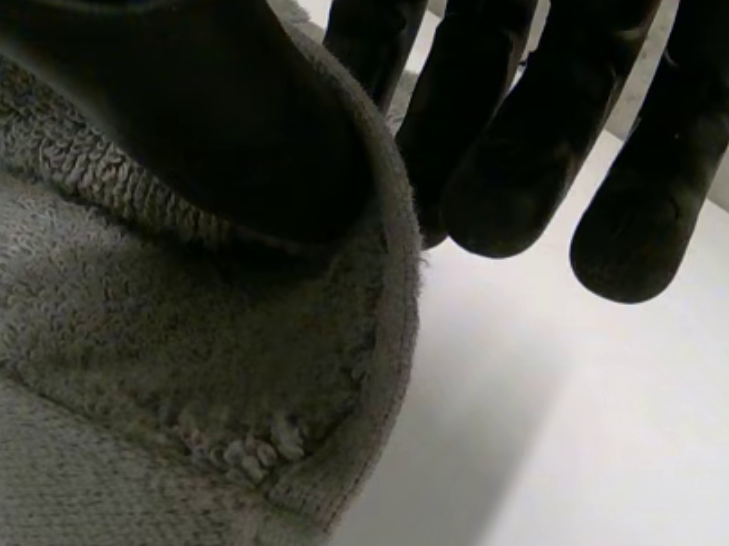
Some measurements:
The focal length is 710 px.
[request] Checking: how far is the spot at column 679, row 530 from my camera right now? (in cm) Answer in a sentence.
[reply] Relative to the camera, the spot at column 679, row 530 sits at a depth of 18.8 centimetres.
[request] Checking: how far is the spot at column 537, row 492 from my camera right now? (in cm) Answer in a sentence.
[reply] Relative to the camera, the spot at column 537, row 492 sits at a depth of 17.7 centimetres.
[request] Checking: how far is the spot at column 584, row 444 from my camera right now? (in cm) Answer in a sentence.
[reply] Relative to the camera, the spot at column 584, row 444 sits at a depth of 20.2 centimetres.
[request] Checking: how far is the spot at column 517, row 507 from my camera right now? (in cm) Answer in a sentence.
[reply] Relative to the camera, the spot at column 517, row 507 sits at a depth of 17.0 centimetres.
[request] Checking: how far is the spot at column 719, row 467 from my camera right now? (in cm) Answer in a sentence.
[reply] Relative to the camera, the spot at column 719, row 467 sits at a depth of 22.2 centimetres.
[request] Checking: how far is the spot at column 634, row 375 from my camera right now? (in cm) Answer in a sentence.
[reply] Relative to the camera, the spot at column 634, row 375 sits at a depth of 24.8 centimetres.
